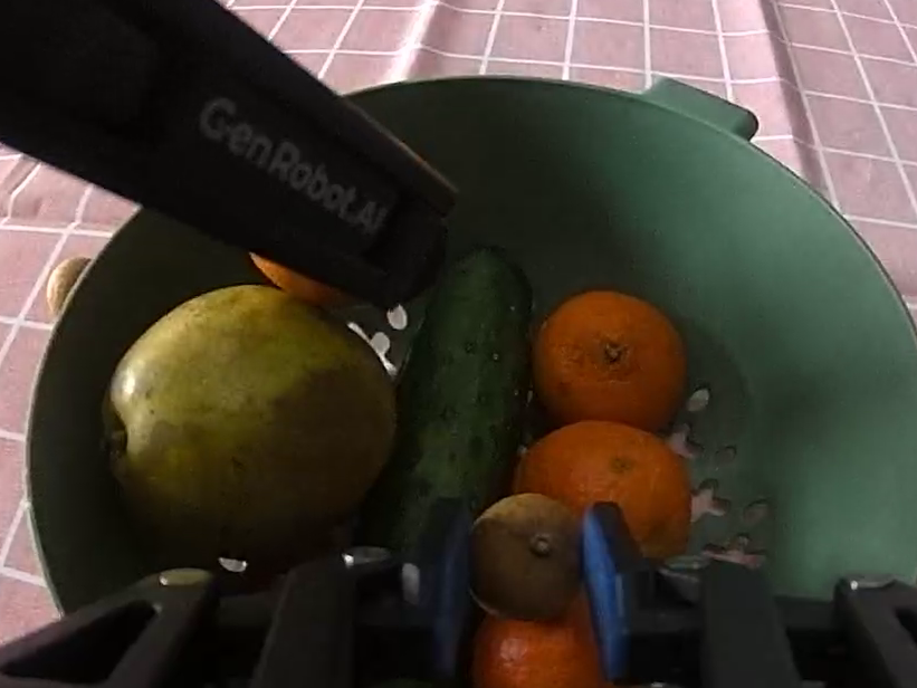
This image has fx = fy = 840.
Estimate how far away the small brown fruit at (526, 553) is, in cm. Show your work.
True size ≈ 2.2 cm
Edge pixels: (526, 494), (526, 620)
Size in pixels = 620 - 494 = 126 px
Distance = focal length × true size / size in pixels = 840 × 2.2 / 126 = 14.7 cm
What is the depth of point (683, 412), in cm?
24.6
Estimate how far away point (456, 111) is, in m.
0.230
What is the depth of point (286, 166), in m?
0.077
